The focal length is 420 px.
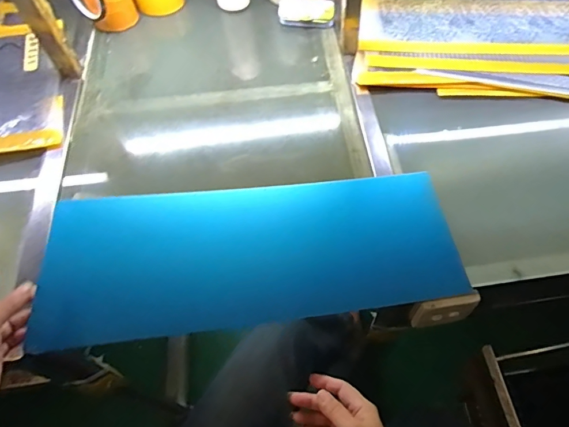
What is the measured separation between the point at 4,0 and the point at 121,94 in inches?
11.88

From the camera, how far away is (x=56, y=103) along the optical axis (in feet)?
2.405

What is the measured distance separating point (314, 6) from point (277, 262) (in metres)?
0.546

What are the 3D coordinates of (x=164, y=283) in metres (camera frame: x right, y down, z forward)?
(-0.150, 0.090, 0.561)

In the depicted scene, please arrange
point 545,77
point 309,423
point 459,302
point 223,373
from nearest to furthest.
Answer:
point 309,423 < point 459,302 < point 223,373 < point 545,77

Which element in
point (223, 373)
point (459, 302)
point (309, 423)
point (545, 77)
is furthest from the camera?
point (545, 77)

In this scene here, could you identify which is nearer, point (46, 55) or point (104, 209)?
point (104, 209)

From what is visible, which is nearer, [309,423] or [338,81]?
[309,423]

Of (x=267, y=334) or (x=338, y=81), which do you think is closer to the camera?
(x=267, y=334)

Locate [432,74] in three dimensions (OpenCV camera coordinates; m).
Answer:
(0.280, -0.262, 0.755)

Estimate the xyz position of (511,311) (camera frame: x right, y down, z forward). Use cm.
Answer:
(43.3, 18.8, 74.5)

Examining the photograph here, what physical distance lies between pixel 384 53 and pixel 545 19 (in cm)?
37.9

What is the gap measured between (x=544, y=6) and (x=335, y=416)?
36.77 inches

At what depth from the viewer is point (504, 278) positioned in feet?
1.791

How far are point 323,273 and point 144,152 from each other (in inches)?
22.92

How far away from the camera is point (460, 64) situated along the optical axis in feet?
2.501

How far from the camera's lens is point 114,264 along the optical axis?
0.564 metres

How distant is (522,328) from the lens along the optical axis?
0.729m

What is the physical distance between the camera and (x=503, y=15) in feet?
2.741

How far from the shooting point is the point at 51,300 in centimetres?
52.4

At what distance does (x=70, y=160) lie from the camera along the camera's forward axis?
69.6 cm

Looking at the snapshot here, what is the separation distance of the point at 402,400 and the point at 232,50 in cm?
85.8

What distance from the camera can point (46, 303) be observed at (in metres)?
0.522
